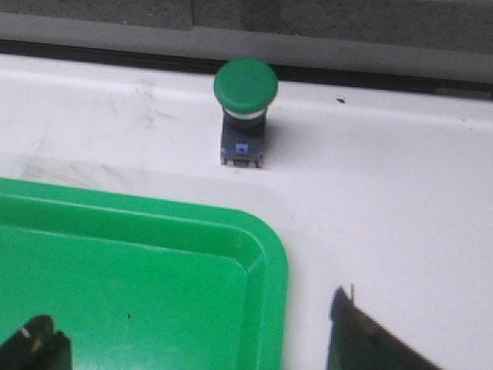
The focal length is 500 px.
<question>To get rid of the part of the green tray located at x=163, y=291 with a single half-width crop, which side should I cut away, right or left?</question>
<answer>left</answer>
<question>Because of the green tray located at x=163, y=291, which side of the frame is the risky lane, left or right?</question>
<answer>left</answer>
